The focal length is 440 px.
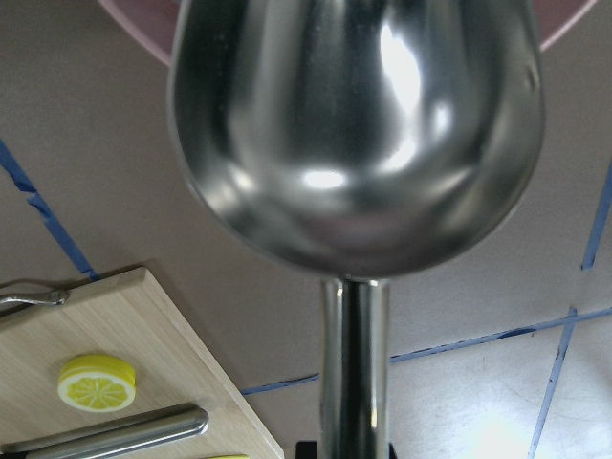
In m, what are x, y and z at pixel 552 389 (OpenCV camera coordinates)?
(0.289, 0.191, 0.520)

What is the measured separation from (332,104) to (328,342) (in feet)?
0.202

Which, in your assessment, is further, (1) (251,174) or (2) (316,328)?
(2) (316,328)

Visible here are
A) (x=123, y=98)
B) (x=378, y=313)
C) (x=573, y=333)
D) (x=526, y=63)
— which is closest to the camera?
(x=378, y=313)

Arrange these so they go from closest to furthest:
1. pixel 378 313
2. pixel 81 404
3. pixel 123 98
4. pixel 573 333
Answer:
pixel 378 313, pixel 123 98, pixel 81 404, pixel 573 333

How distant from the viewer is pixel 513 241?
0.360m

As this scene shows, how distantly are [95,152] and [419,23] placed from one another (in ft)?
0.716

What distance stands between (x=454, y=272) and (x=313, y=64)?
29.5 centimetres

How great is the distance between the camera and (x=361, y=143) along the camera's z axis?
0.390ft

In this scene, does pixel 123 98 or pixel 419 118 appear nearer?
pixel 419 118

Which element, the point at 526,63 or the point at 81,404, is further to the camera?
the point at 81,404

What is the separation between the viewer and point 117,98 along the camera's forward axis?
0.820 ft

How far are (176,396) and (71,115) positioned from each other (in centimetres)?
26.6

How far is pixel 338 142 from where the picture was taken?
11.8cm

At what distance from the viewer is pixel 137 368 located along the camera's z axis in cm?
37.2

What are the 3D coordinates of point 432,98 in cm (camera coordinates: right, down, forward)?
(3.4, -3.5, 11.9)

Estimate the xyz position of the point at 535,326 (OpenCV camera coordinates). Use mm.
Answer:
(225, 97, 436)

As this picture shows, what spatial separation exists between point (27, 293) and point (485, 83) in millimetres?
343

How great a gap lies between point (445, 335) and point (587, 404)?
0.281 meters

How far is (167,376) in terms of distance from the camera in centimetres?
38.4

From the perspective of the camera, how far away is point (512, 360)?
18.53 inches

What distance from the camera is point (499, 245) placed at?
1.181 ft

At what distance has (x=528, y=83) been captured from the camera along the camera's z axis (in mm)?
132
